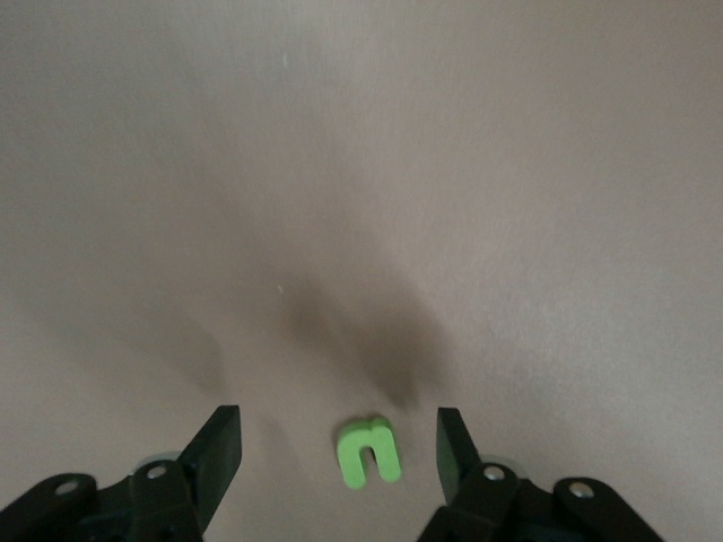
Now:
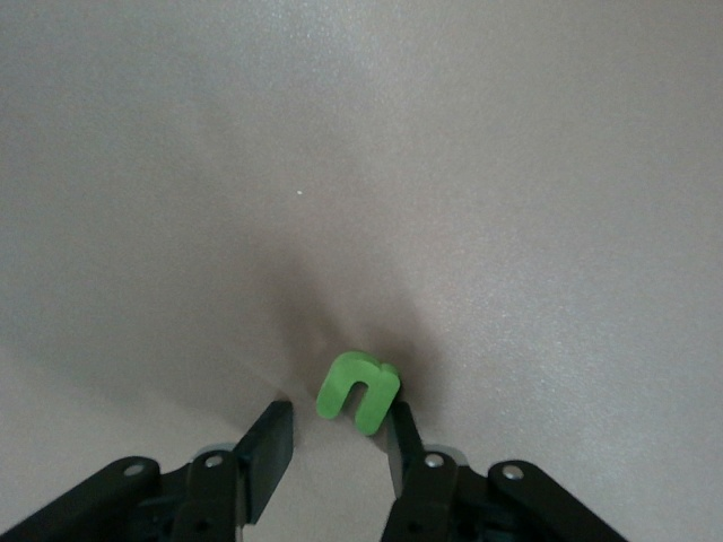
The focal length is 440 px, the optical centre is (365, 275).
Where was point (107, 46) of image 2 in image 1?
[118, 175]
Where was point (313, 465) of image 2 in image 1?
[301, 512]
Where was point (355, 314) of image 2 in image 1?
[330, 385]
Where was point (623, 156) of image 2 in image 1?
[552, 247]
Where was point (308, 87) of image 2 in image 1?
[284, 201]
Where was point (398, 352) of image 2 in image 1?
[368, 416]
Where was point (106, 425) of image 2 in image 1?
hidden
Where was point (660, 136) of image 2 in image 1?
[583, 229]
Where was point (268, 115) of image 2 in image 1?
[251, 225]
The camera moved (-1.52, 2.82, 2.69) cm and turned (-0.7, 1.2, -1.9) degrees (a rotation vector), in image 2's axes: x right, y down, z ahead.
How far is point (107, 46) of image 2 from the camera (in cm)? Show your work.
Same point in image 1: (118, 175)
Lens distortion: small
With the camera's turn undone = (118, 175) rotated by (0.7, -1.2, 1.9) degrees = (109, 160)
Disparity in y = 160 − 46 = 114 px
Pixels from centre = 160 − 275 = -115 px
Depth = (focal length × move down − pixels from centre × move ahead) ÷ disparity = (440 × 2.82 − (-115) × 2.69) ÷ 114 = (1240.8 − (-309.35)) ÷ 114 = 1550.15 ÷ 114 = 13.6 cm
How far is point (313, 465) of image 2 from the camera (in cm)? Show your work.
Same point in image 1: (301, 512)
Lens distortion: small
With the camera's turn undone = (301, 512) rotated by (0.7, -1.2, 1.9) degrees = (284, 504)
Disparity in y = 504 − 465 = 39 px
Pixels from centre = 504 − 275 = 229 px
Depth = (focal length × move down − pixels from centre × move ahead) ÷ disparity = (440 × 2.82 − 229 × 2.69) ÷ 39 = (1240.8 − 616.01) ÷ 39 = 624.79 ÷ 39 = 16.0 cm
